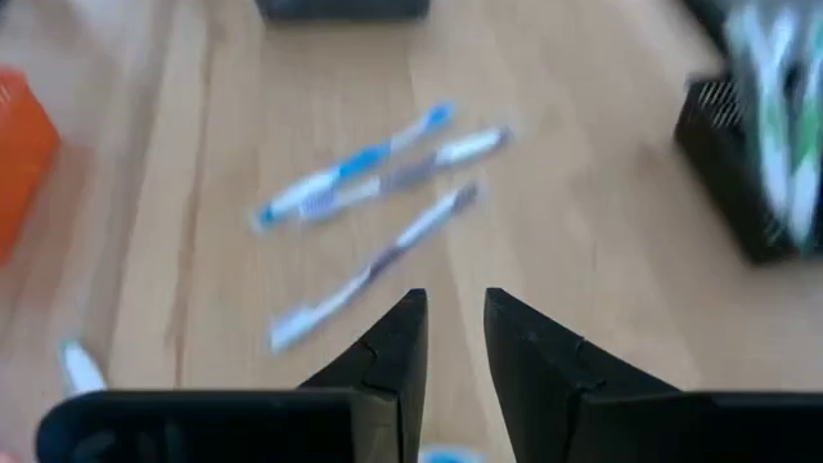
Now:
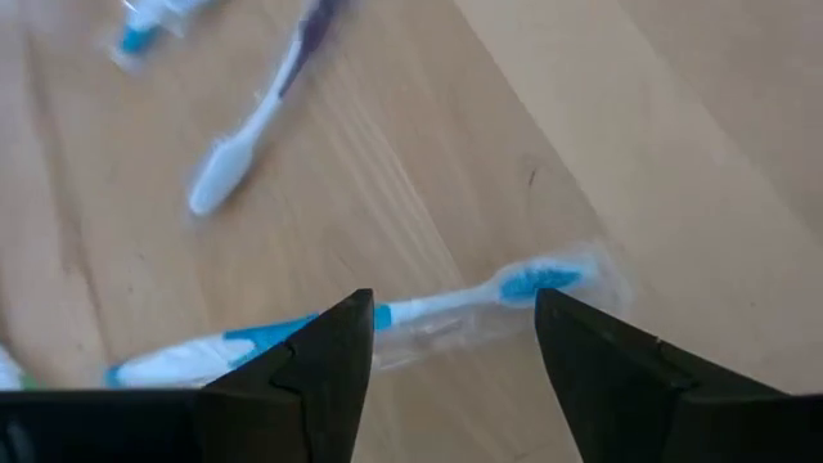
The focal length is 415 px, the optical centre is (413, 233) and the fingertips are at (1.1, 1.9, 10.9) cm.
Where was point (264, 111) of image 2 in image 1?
[333, 303]
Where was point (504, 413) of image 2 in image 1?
out of view
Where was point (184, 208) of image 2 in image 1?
[263, 339]
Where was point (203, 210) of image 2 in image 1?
[277, 346]
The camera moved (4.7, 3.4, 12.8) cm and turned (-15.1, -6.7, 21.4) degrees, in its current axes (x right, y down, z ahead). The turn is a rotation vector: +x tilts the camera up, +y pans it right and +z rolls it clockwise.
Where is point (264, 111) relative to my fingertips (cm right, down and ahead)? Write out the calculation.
In image 1: (333, 303)
Lens distortion: small
With the camera's turn undone = (333, 303) rotated by (15.1, 6.7, -21.4) degrees = (393, 210)
Shift in x = 393 - 264 = 129 px
Pixels from centre = 393 - 413 = -20 px
Depth = (focal length * move right - pixels from centre * move ahead) / shift = (415 * 4.7 - (-20) * 12.8) / 129 = (1950.5 - (-256)) / 129 = 2206.5 / 129 = 17.1 cm
Right of the camera = (x - centre x) * depth / focal length = (264 - 413) * 17.1 / 415 = -6.1 cm
Down from the camera = (y - centre y) * depth / focal length = (111 - 233) * 17.1 / 415 = -5.0 cm
Offset = (right, down, depth) - fingertips = (-6.1, -5.0, 17.1) - (1.1, 1.9, 10.9) = (-7.2, -6.9, 6.2) cm
Between the fingers? no
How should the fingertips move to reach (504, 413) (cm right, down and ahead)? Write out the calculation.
In image 1: out of view, so can't triangulate
Depth by eye ≈ 12.7 cm
Right of the camera = (x - centre x) * depth / focal length = (504 - 413) * 12.7 / 415 = 2.8 cm
Down from the camera = (y - centre y) * depth / focal length = (413 - 233) * 12.7 / 415 = 5.5 cm
Offset = (right, down, depth) - fingertips = (2.8, 5.5, 12.7) - (1.1, 1.9, 10.9) = (1.7, 3.6, 1.8) cm
Between the fingers? no
